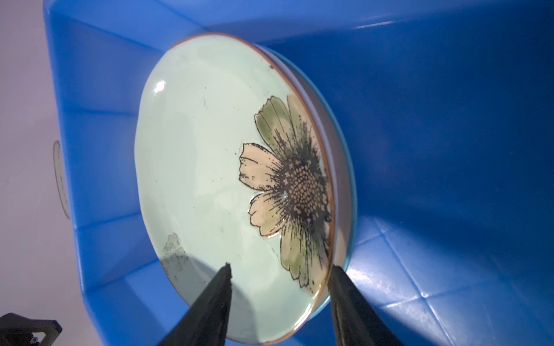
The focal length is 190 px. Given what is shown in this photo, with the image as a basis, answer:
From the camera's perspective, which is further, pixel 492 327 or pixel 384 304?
pixel 384 304

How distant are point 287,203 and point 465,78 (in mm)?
102

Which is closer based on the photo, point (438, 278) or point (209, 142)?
point (438, 278)

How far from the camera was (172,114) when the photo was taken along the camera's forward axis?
16.4 centimetres

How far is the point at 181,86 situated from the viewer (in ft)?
0.491

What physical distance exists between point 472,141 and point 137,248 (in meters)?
0.286

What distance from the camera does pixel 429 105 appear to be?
0.314ft

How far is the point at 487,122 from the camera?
0.279 ft

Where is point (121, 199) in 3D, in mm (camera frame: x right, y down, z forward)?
(-157, 30, 192)

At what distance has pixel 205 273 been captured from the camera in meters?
0.172

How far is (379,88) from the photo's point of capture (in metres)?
0.107

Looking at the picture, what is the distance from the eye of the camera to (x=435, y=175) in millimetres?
98

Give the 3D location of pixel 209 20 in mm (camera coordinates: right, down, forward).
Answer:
(-44, -85, 121)

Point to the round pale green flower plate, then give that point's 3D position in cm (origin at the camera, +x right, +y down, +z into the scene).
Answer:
(203, 155), at (-6.2, -0.8, 15.7)

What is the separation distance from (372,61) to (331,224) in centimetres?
8.6

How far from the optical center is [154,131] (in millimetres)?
175

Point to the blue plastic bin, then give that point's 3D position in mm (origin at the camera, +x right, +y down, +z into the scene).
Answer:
[449, 135], at (81, -14, 93)

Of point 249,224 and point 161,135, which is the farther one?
point 161,135

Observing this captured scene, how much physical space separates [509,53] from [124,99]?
0.256 m
